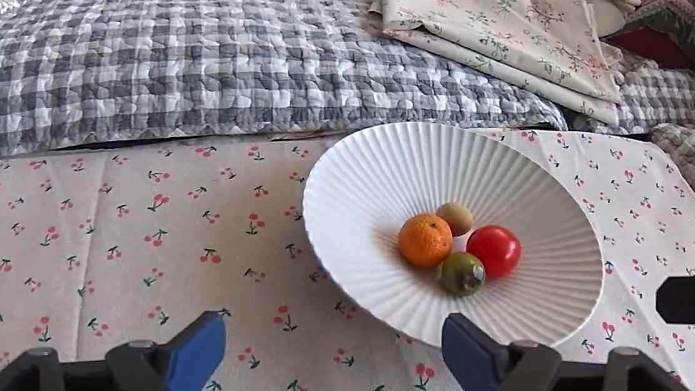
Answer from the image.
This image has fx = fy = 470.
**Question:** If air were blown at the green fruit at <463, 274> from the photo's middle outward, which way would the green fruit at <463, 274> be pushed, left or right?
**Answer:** right

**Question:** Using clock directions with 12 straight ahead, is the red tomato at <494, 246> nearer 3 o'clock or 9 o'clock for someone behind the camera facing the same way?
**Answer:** 3 o'clock

